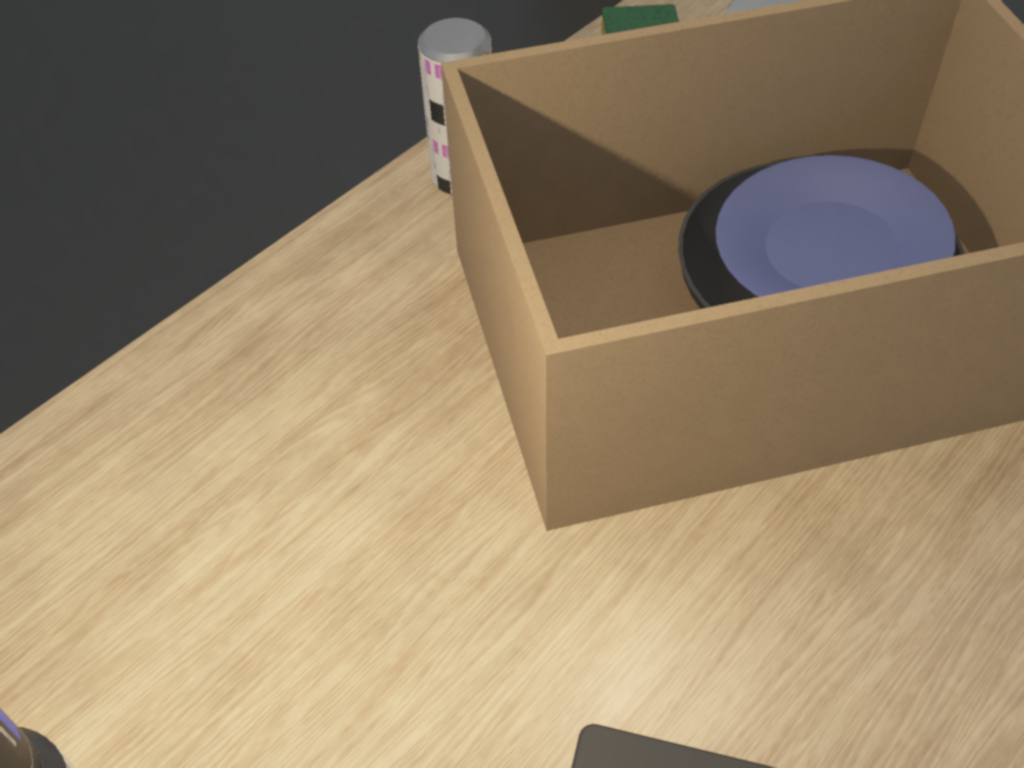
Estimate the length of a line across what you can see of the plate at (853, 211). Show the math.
Physical size ≈ 15.7 cm
Edge pixels: (717, 240), (935, 195)
Size in pixels = √((935 − 717)² + (240 − 195)²) = 223 px
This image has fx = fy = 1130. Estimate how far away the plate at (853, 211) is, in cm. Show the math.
Depth = focal length × physical size ÷ size in pixels = 1130 × 15.7 ÷ 223 = 79.6 cm
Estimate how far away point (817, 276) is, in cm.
78.0
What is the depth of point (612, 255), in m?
0.854
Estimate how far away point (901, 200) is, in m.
0.805
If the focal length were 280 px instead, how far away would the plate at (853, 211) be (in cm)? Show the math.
Depth = focal length × physical size ÷ size in pixels = 280 × 15.7 ÷ 223 = 19.7 cm
